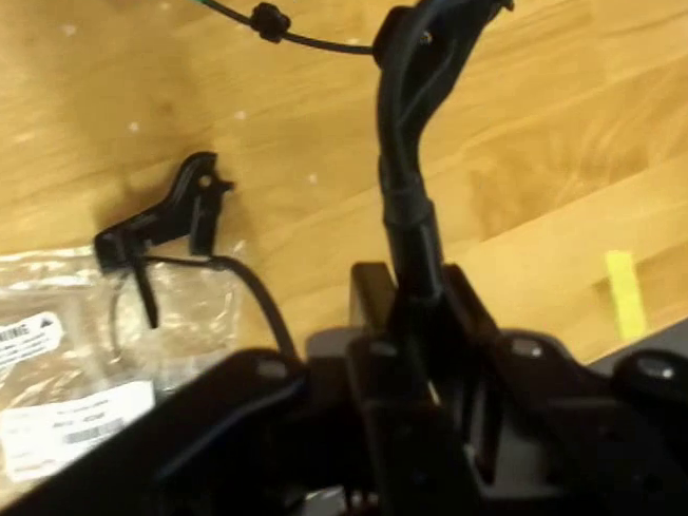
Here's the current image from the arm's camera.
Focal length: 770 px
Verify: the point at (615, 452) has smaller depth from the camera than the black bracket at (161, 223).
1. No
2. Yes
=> 2
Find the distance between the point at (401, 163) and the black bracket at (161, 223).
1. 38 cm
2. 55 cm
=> 1
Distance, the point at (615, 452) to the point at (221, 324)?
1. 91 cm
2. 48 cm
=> 2
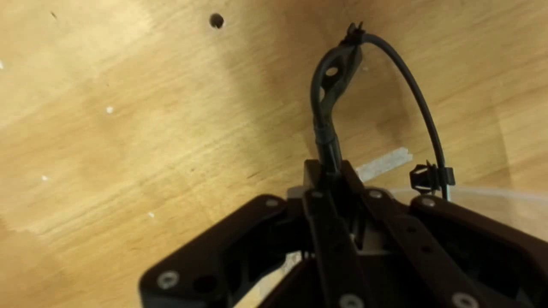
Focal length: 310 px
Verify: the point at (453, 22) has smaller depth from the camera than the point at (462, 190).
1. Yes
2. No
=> 1
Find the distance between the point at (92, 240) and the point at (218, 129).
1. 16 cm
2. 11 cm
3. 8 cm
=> 1
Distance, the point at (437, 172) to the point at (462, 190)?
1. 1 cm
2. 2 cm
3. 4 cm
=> 3
